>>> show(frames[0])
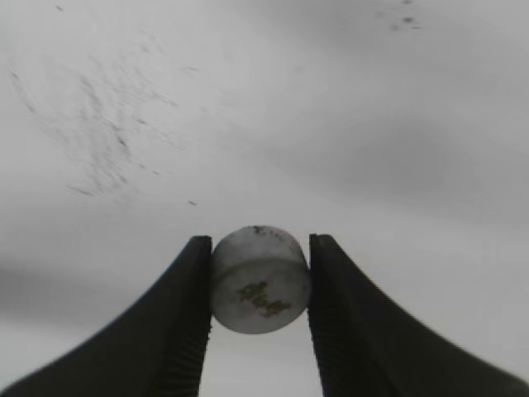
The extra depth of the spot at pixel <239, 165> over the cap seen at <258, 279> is 14.3 cm.
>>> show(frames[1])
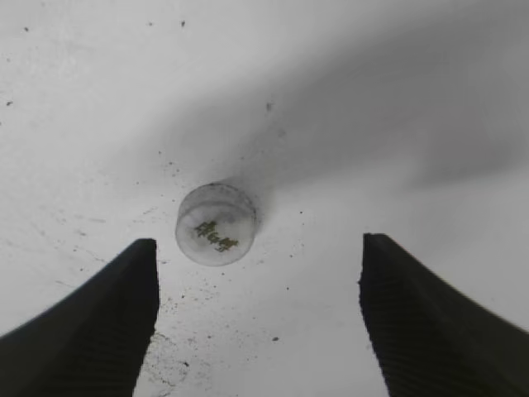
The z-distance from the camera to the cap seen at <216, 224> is 14.2 cm.
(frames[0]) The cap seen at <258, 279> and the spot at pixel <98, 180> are 17.7 cm apart.
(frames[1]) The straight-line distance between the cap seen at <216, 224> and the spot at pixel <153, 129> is 3.9 cm.
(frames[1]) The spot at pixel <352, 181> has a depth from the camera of 14.9 cm.
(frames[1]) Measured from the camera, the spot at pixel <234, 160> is 14.4 cm away.
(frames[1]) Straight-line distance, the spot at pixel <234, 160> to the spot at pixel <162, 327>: 8.7 cm.
